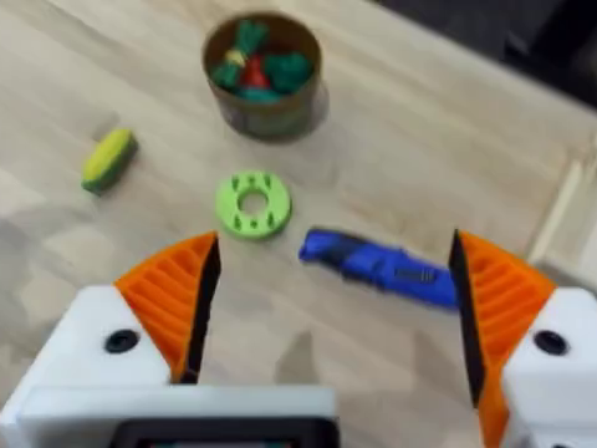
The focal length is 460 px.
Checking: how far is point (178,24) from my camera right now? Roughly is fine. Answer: about 0.66 meters
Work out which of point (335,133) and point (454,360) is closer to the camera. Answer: point (454,360)
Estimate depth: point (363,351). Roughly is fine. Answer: about 0.51 meters
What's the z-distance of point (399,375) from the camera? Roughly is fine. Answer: about 0.50 meters
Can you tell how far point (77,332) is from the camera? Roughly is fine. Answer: about 0.13 meters
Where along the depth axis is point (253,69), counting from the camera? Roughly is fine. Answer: about 0.55 meters
